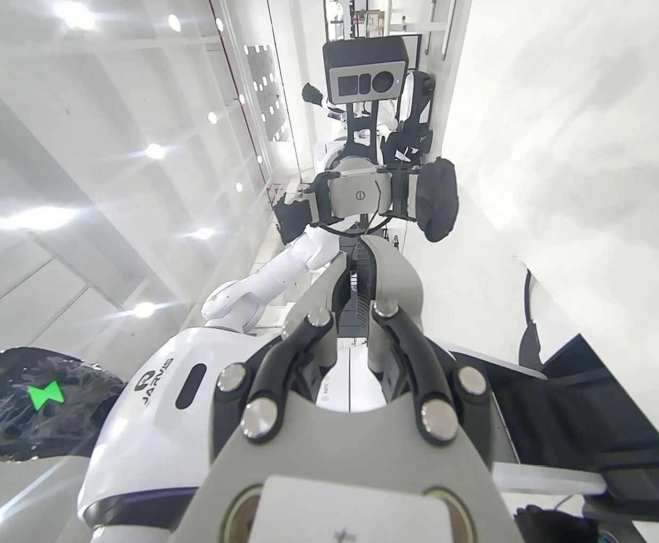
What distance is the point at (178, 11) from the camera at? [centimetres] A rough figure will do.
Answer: ~466 cm.
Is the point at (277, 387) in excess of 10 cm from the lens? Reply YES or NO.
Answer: NO.
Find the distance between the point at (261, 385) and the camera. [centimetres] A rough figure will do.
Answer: ~7 cm.
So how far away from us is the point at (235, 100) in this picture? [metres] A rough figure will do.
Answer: ~6.19 m.
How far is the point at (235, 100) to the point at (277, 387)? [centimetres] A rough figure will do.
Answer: ~804 cm.
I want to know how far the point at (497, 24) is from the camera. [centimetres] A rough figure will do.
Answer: ~32 cm.
